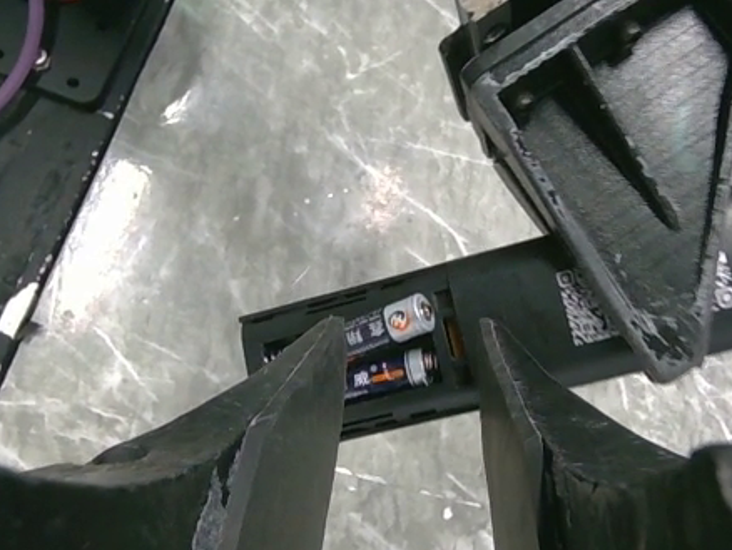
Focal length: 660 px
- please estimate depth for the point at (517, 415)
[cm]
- Roughly 9.0 centimetres
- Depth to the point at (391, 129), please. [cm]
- Roughly 44.0 centimetres
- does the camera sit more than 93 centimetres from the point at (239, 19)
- No
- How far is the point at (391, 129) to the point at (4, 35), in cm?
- Roughly 22.9 centimetres
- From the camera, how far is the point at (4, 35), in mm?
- Roughly 381 millimetres
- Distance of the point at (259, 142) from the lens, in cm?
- Roughly 41.6 centimetres
